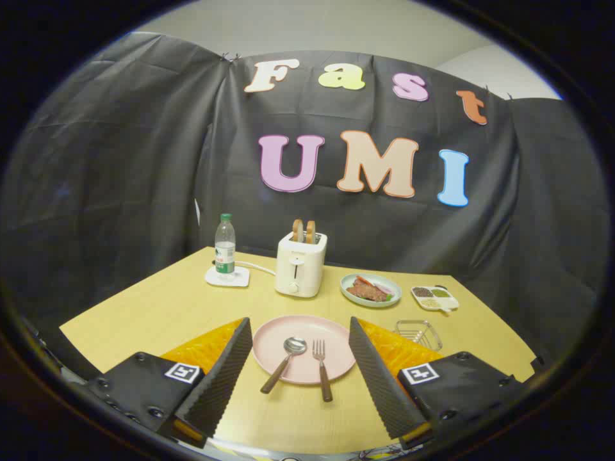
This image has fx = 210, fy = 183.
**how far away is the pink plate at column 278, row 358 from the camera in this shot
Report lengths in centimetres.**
30.9cm

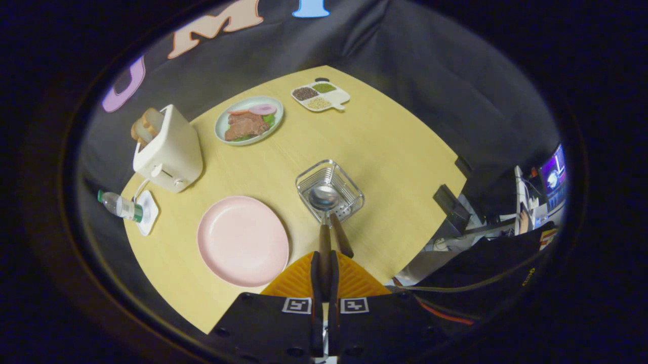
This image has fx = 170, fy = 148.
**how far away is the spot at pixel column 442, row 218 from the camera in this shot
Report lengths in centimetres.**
34.5cm

